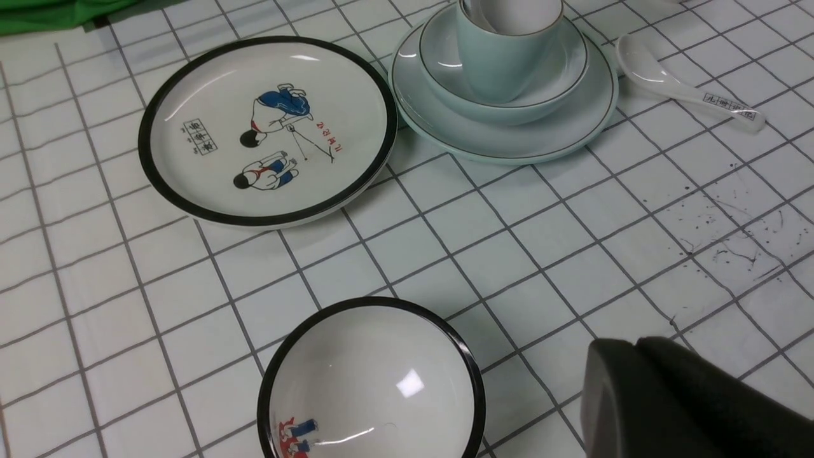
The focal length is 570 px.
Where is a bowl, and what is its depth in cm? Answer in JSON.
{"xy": [371, 388], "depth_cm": 33.4}
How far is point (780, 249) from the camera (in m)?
0.40
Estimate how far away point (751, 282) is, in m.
0.39
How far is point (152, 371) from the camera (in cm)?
35.2
